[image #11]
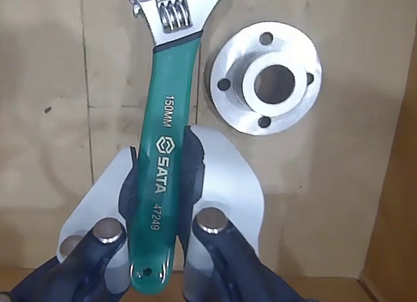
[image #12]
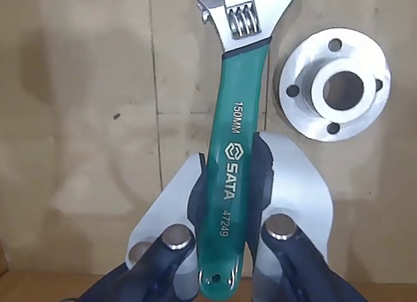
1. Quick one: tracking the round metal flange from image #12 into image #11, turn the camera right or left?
Left.
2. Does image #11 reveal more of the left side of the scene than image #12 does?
No.
